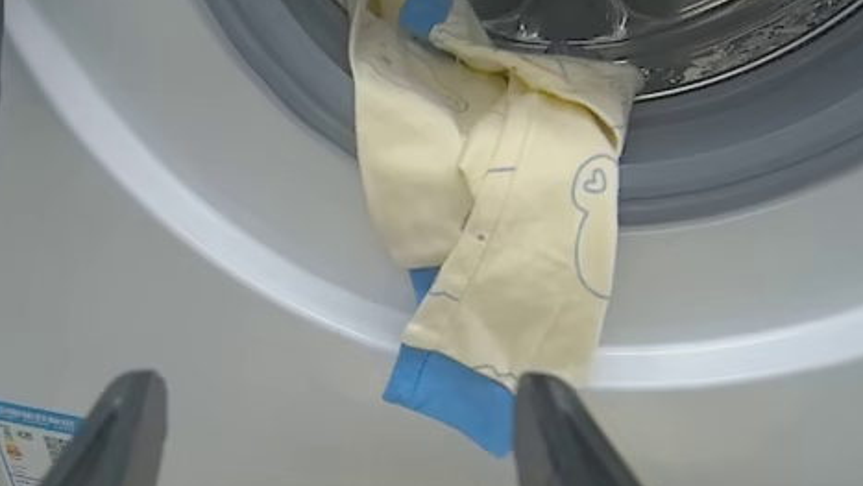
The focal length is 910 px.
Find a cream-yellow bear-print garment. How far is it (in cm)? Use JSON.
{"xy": [492, 124], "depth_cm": 36.1}
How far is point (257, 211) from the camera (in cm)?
40.2
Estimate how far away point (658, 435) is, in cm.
42.3
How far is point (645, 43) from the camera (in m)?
0.41
